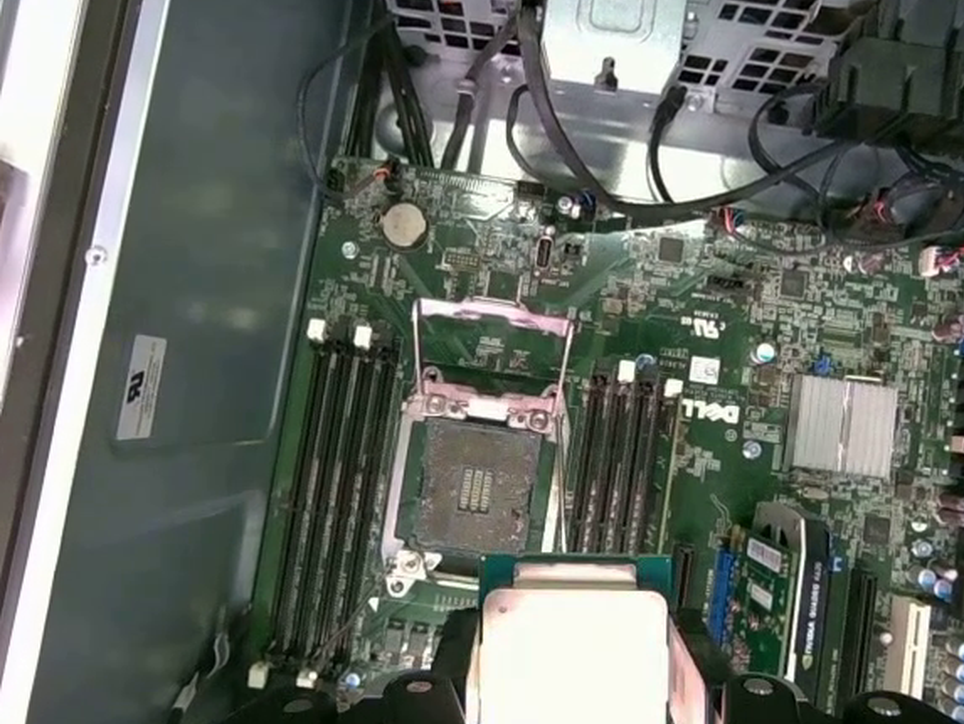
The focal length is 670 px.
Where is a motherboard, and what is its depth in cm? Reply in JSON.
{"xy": [529, 372], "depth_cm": 30.5}
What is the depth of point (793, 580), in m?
0.230
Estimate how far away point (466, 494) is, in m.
0.296
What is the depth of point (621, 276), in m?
0.309
